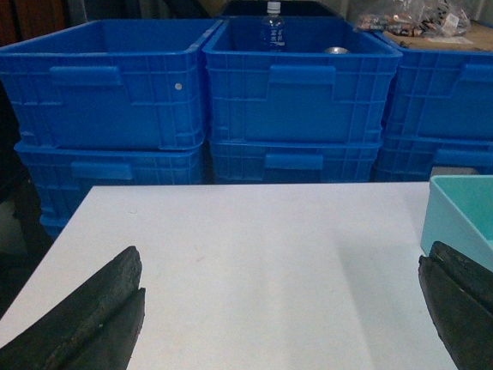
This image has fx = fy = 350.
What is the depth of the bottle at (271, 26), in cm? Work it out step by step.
Actual size ~ 5.4 cm
Opposite edges: (262, 27), (284, 26)
Apparent size = sqrt((284 - 262)**2 + (27 - 26)**2) = 22 px
Depth = focal length * actual size / apparent size = 350 * 5.4 / 22 = 85.9 cm
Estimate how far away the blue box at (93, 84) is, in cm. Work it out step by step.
Actual size ~ 31.2 cm
Opposite edges: (3, 84), (206, 84)
Apparent size = 206 - 3 = 203 px
Depth = focal length * actual size / apparent size = 350 * 31.2 / 203 = 53.8 cm
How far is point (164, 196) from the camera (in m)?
0.562
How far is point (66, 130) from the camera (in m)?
0.568
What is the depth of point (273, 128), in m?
0.608
